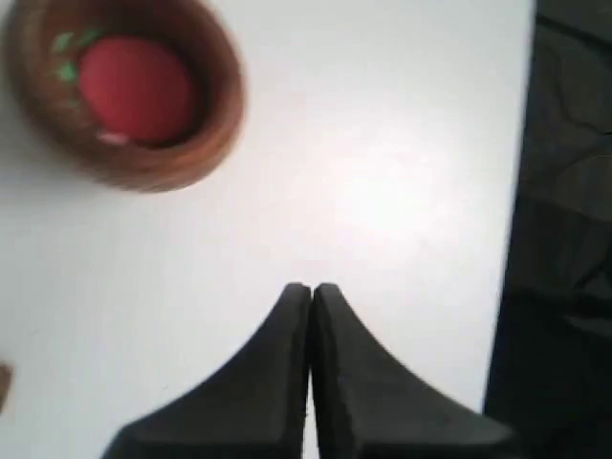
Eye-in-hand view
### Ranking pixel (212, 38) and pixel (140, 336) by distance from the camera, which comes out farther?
pixel (140, 336)

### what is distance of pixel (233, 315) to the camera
32.0 centimetres

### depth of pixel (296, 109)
34.0 centimetres

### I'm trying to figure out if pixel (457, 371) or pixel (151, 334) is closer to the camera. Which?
pixel (151, 334)

